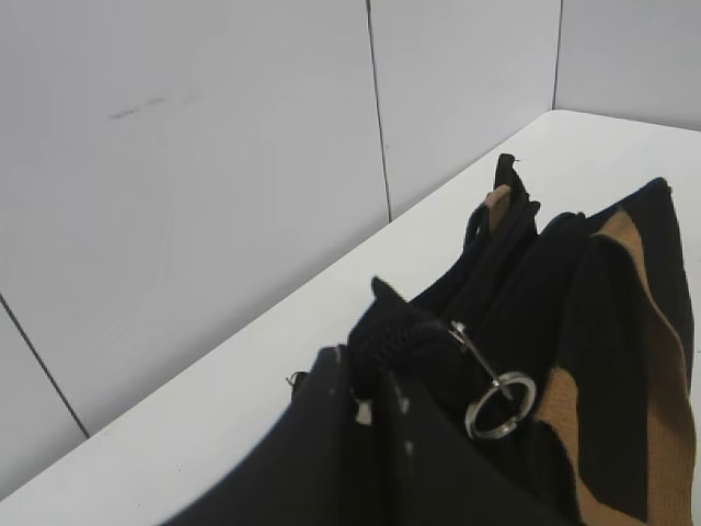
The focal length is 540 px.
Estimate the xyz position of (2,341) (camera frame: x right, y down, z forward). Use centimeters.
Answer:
(-22.9, 6.3, 35.8)

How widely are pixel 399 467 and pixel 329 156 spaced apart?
1.555ft

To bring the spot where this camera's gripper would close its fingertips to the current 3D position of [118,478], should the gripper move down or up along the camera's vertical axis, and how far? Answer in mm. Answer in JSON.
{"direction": "down", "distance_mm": 128}

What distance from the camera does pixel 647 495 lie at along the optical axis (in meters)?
0.275

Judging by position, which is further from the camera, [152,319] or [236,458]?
[152,319]

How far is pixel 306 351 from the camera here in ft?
1.525

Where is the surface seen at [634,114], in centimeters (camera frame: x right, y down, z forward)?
(40.7, -18.7, 77.8)

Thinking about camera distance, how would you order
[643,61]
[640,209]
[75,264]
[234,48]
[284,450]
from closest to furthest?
[284,450] < [640,209] < [75,264] < [234,48] < [643,61]

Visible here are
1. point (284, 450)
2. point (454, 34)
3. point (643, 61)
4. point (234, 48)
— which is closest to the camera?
point (284, 450)

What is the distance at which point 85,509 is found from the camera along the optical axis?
1.192 feet

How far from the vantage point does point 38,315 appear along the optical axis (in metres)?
0.371

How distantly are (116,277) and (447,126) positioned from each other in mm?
427

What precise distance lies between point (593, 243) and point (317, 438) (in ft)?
0.734

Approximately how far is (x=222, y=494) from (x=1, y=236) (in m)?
0.343

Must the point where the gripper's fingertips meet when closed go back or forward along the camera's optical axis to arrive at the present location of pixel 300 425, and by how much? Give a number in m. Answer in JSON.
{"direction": "back", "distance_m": 0.035}

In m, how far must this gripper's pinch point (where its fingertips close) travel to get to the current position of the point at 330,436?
0.039

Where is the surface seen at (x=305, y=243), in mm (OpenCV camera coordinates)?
(-46, -1, 543)

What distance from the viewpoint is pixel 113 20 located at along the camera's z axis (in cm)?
35.1

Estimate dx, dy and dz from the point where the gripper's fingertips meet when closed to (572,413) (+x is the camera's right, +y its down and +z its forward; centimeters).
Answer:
(7.9, 2.7, 8.1)

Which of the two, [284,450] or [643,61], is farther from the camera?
[643,61]

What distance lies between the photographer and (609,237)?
0.880 ft

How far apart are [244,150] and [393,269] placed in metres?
0.194

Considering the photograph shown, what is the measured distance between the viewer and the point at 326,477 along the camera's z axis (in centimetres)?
7.1

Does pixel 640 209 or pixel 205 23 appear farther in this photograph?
pixel 205 23

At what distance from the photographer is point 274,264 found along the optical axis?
1.708ft

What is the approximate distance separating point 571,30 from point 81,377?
0.749m

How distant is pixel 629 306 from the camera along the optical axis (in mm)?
272
